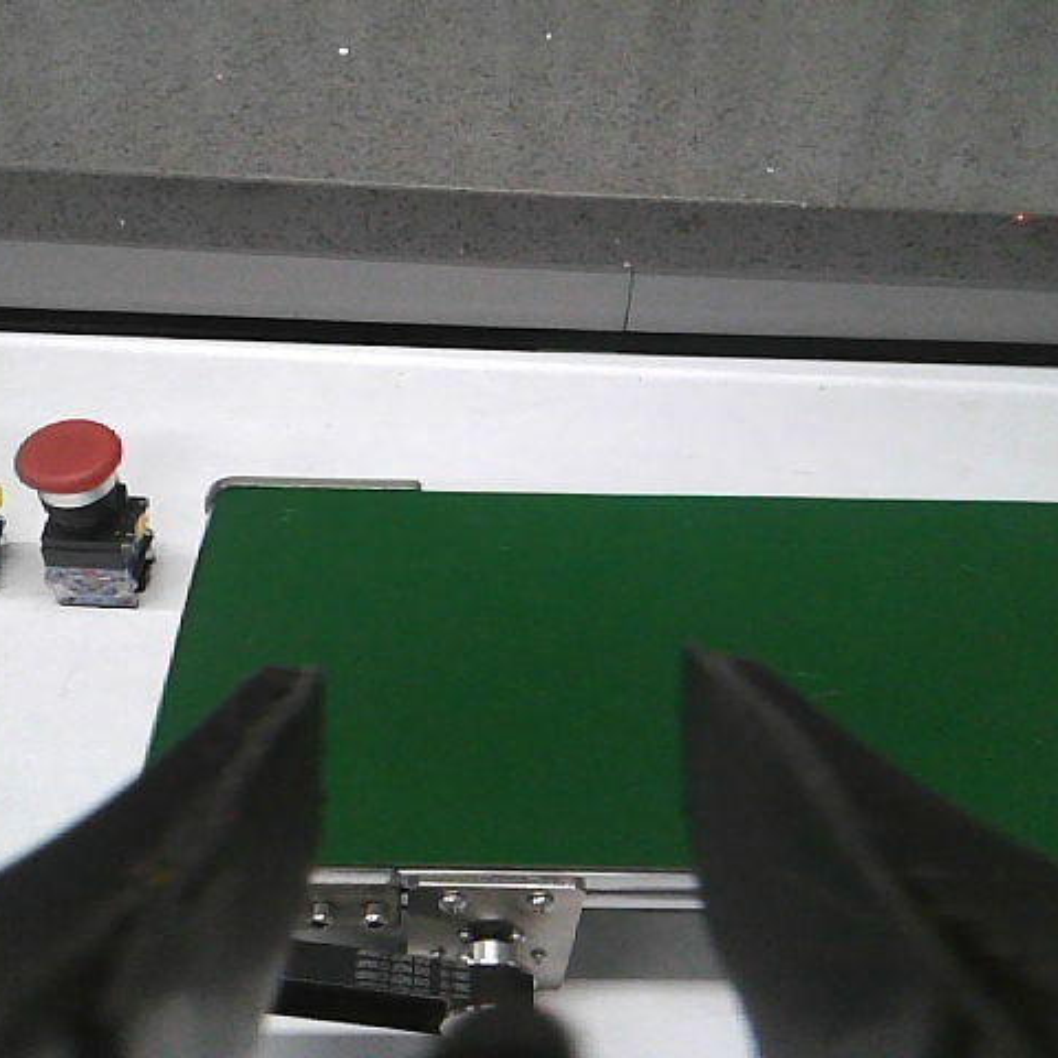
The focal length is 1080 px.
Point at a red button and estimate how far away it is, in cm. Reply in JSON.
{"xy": [69, 457], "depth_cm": 40.7}
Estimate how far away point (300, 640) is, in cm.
35.5
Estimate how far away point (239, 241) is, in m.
0.545
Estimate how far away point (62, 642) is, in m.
0.437
